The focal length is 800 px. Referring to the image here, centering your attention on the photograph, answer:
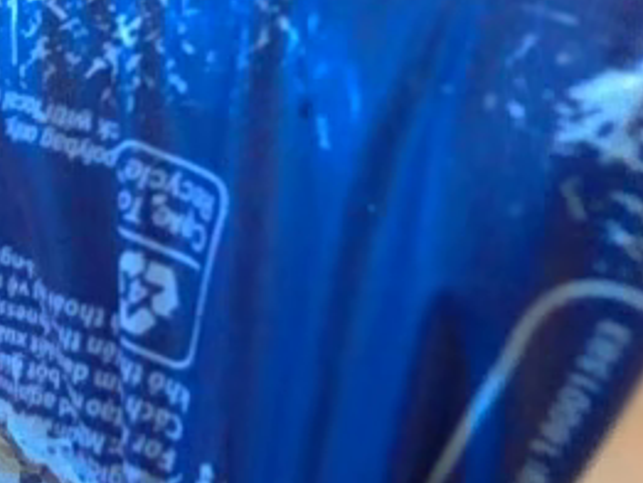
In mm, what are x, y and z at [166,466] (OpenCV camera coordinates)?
(-14, 20, 71)

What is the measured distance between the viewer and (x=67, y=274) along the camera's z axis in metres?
0.076

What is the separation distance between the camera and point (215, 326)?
0.223 ft

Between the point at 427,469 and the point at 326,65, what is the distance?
32mm

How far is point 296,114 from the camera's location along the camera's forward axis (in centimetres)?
6.2

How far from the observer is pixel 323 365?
64mm

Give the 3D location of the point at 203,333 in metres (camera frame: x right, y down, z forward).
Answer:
(-0.010, 0.008, 0.068)

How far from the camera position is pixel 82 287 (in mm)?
76

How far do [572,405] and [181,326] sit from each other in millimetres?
32

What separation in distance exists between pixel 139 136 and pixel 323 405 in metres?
0.028

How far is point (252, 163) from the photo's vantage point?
2.54 inches

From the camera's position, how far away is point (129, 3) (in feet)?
0.225

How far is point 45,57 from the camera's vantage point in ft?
0.238

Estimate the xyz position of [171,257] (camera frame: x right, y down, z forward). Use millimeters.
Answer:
(-13, 1, 68)

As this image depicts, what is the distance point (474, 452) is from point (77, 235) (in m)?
0.040

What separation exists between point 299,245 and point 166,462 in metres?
0.024

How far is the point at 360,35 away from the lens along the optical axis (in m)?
0.061
